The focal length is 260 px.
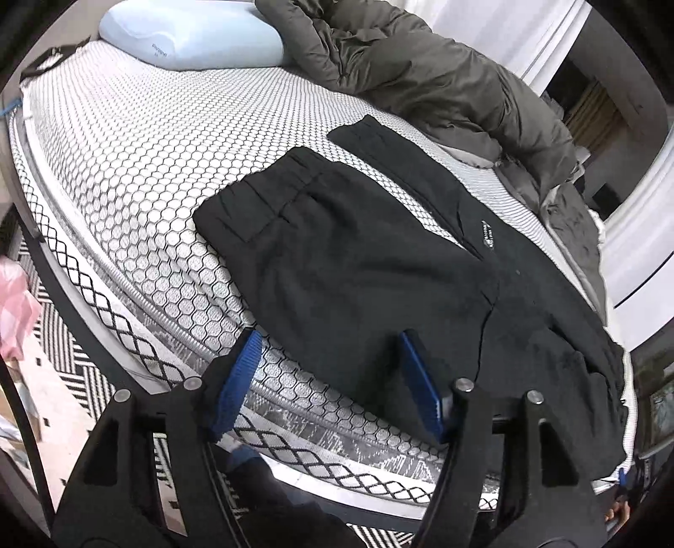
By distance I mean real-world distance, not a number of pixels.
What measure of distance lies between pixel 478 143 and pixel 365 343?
2.246ft

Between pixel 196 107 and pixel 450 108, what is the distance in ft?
1.781

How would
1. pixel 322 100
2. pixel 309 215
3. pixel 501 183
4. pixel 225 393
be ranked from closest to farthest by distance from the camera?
1. pixel 225 393
2. pixel 309 215
3. pixel 322 100
4. pixel 501 183

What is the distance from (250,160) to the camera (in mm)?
191

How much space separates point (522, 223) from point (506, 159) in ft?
1.045

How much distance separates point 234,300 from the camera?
12.5 centimetres

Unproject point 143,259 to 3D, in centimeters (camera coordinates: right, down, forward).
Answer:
(-9.8, -0.6, 11.1)

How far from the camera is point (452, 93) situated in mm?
435

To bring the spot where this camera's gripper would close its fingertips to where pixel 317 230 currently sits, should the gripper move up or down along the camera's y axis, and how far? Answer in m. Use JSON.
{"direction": "up", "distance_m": 0.060}

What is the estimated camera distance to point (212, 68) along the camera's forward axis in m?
0.304

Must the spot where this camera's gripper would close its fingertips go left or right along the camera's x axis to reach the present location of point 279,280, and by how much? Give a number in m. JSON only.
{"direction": "left", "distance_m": 0.026}

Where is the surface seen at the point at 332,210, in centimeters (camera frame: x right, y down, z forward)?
(0.3, -4.1, 17.4)

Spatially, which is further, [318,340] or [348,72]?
[348,72]

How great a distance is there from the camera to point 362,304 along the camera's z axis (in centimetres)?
14.7

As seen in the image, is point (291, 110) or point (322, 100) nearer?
point (291, 110)

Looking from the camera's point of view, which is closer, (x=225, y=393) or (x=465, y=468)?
(x=465, y=468)

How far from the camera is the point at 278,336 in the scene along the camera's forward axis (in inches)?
4.94

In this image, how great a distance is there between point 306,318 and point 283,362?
0.027 metres

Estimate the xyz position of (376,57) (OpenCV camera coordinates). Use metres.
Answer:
(0.105, -0.462, 0.409)

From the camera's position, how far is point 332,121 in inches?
12.97

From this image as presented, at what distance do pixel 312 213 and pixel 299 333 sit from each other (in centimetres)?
8.1

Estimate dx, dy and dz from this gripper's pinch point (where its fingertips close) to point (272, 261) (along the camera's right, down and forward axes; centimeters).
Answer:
(-3.1, -4.0, 1.2)

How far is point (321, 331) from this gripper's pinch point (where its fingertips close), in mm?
5

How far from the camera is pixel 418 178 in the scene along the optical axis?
0.290m

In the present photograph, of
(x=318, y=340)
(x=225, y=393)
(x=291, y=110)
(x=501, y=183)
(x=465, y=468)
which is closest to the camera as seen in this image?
(x=465, y=468)

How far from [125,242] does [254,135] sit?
0.552 feet

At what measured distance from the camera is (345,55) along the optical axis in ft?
1.396
